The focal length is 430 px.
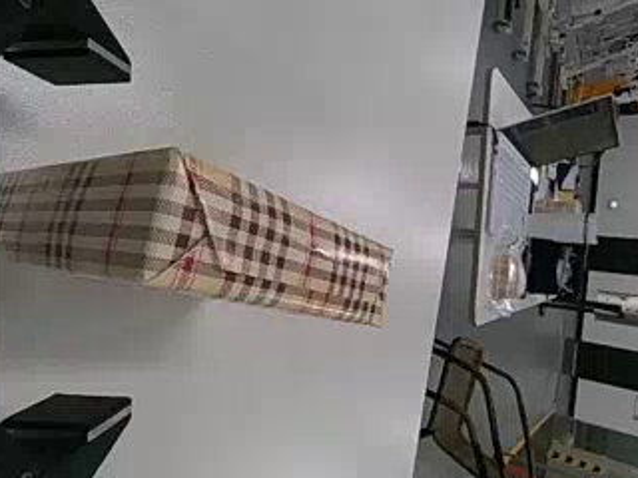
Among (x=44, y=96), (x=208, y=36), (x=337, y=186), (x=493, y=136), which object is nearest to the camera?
(x=44, y=96)

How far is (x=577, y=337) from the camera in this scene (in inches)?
353.14

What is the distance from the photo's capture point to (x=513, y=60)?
3.462 metres

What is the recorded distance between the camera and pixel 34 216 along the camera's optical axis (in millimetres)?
131

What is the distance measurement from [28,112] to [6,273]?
59mm

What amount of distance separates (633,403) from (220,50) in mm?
10841

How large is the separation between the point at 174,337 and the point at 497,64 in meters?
3.577

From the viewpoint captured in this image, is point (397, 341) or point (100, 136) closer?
point (100, 136)

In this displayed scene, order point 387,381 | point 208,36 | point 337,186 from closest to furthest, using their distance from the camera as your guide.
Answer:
point 208,36
point 337,186
point 387,381

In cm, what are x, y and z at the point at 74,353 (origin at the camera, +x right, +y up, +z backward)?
(-10.0, -4.7, -18.3)

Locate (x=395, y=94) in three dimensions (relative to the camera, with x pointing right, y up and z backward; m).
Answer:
(0.070, 0.130, -0.386)

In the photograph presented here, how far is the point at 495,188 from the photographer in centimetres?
98.5

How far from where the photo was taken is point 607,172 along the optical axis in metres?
9.085

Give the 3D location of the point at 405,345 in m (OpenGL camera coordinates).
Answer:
(0.088, -0.107, -0.432)

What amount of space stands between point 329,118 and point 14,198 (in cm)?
20.7

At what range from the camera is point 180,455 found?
228mm

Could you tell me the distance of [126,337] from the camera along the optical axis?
0.655ft

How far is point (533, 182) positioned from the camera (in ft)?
4.435

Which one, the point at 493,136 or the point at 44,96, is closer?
the point at 44,96

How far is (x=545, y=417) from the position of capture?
7.033 m

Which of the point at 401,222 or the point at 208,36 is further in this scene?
the point at 401,222

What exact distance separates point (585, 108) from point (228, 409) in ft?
3.229

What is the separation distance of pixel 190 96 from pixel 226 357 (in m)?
0.141
